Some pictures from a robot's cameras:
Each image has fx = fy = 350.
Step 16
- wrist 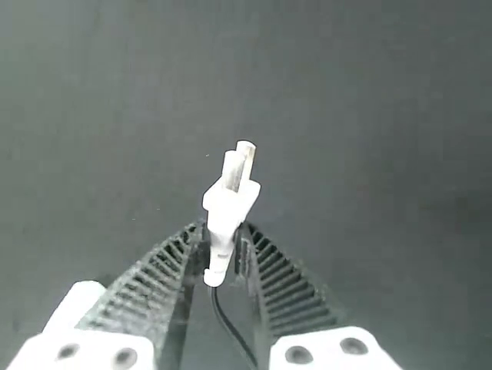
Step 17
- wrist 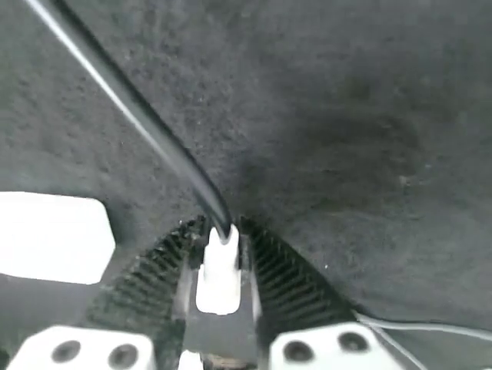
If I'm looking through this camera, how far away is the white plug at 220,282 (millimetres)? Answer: 120 mm
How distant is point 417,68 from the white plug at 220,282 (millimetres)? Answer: 89 mm
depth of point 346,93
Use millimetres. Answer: 100 mm
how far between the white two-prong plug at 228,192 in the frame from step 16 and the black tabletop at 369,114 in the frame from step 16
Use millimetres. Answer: 168 mm
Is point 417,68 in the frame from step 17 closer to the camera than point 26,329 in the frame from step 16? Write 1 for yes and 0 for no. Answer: 1
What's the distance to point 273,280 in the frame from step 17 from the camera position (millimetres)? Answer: 97 mm
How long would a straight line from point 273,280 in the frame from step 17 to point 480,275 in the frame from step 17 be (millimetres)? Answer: 111 mm
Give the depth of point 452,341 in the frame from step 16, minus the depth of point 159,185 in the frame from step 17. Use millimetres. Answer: 95 mm
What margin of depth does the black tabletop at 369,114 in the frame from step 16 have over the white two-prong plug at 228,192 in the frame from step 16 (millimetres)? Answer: 129 mm
